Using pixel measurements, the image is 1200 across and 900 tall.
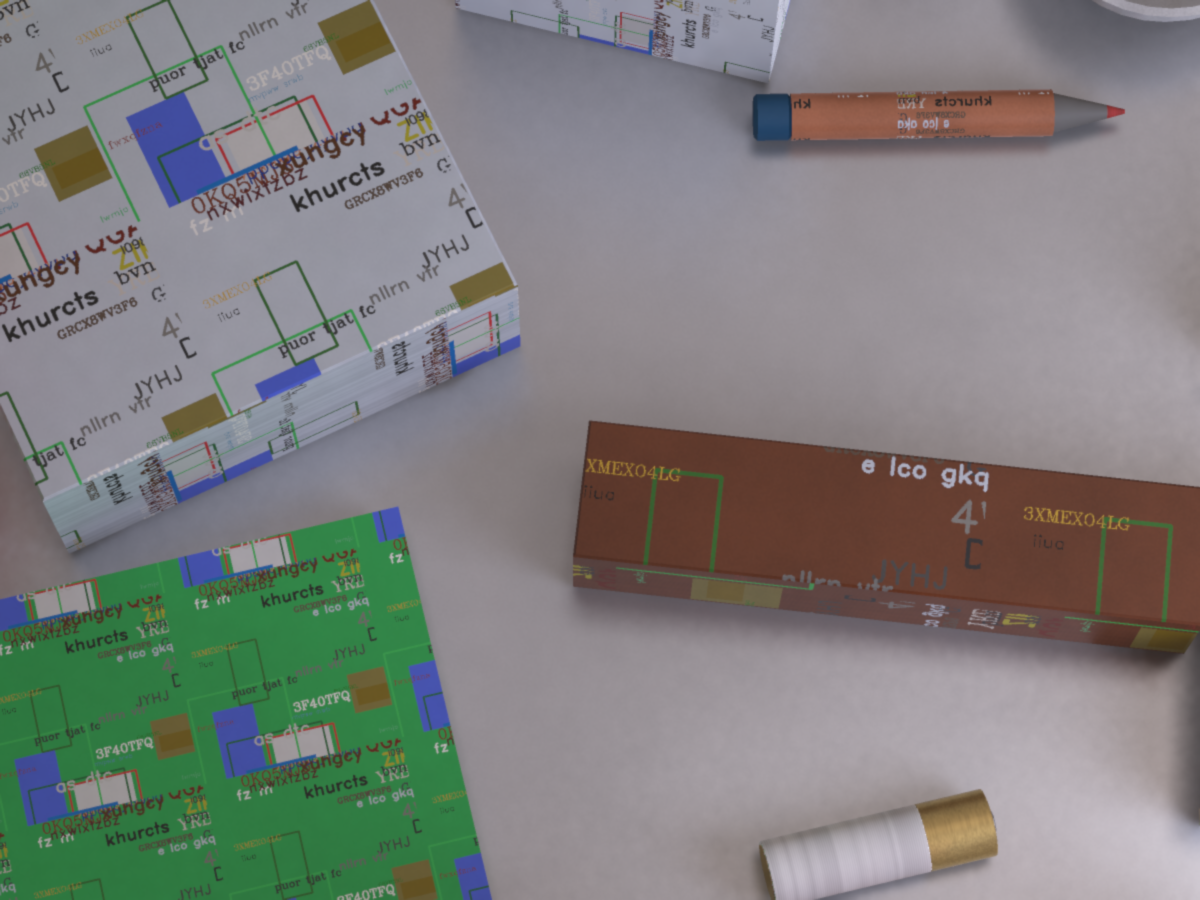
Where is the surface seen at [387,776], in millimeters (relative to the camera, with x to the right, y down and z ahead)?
(-65, 99, 1152)

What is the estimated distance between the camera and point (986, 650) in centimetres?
118.2

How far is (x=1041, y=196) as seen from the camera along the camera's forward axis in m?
1.23

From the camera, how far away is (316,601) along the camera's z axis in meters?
1.17

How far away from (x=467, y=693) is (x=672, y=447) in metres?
0.10

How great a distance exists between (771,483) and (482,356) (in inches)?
4.21

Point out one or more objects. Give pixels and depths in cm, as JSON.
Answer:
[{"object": "battery", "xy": [879, 847], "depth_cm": 114.3}]

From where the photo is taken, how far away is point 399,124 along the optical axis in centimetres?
116.4

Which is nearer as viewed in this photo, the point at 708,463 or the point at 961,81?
the point at 708,463

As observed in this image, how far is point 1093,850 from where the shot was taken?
1.17m

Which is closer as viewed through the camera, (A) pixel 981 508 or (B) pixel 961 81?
(A) pixel 981 508

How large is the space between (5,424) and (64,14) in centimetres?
13.2

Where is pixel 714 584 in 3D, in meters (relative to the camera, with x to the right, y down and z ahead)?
(0.035, 0.041, 1.164)

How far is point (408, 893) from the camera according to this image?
1.14 meters

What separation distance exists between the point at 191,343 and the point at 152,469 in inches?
1.60

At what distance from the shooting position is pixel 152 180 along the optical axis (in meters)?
1.16

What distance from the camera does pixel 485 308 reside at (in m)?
1.16
